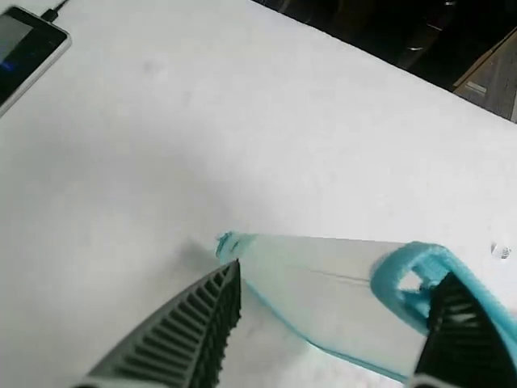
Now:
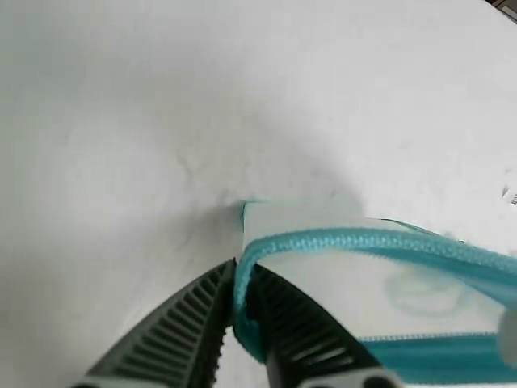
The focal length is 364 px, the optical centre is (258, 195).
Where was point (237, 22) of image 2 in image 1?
[234, 127]
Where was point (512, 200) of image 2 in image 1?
[502, 256]
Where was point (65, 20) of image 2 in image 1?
[92, 139]
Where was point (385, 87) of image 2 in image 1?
[366, 166]
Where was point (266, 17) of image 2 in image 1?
[258, 120]
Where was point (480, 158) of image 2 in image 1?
[462, 218]
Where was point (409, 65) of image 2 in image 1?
[383, 146]
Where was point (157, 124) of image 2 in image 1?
[172, 215]
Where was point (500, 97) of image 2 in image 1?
[469, 164]
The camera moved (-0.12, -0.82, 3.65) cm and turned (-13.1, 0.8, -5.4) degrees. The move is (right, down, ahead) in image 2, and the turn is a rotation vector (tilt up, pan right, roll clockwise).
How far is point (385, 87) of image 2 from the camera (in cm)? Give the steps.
Same point in image 1: (366, 166)
Lens distortion: small
Without the rotation = (366, 166) rotated by (13.1, -0.8, 5.4) degrees = (371, 90)
Disparity in x = 371 − 385 = -14 px
Pixels from centre = 371 − 258 = 113 px
Depth = (focal length × move right − pixels from centre × move ahead) ÷ disparity = (364 × (-0.12) − 113 × 3.65) ÷ (-14) = (-43.68 − 412.45) ÷ (-14) = -456.13 ÷ (-14) = 32.6 cm
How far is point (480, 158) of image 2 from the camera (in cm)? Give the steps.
Same point in image 1: (462, 218)
Lens distortion: small
Without the rotation = (462, 218) rotated by (13.1, -0.8, 5.4) degrees = (457, 153)
Disparity in x = 457 − 480 = -23 px
Pixels from centre = 457 − 258 = 199 px
Depth = (focal length × move right − pixels from centre × move ahead) ÷ disparity = (364 × (-0.12) − 199 × 3.65) ÷ (-23) = (-43.68 − 726.35) ÷ (-23) = -770.03 ÷ (-23) = 33.5 cm
